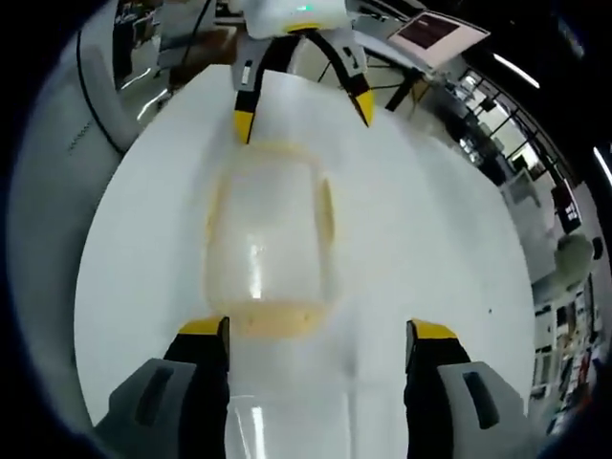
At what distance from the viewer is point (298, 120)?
0.269 m

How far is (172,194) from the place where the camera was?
0.158 metres

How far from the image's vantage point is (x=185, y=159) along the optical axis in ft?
0.582

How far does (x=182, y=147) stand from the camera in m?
0.182

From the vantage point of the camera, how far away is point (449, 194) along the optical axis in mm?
347

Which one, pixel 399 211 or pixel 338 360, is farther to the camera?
pixel 399 211

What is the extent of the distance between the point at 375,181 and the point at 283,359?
238 millimetres

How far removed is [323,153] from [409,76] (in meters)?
0.539

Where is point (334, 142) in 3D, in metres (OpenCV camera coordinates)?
(0.029, -0.131, 0.272)

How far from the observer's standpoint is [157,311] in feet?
0.375

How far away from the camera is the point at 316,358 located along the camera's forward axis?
143mm

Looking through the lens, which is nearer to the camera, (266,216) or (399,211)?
(266,216)

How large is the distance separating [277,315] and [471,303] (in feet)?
0.984

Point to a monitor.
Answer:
[435, 31]

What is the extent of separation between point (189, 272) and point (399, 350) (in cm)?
20.8

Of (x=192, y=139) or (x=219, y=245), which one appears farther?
(x=192, y=139)

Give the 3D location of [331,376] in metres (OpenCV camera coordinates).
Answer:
(0.014, 0.121, 0.140)

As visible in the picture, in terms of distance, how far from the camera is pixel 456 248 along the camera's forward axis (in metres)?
0.276
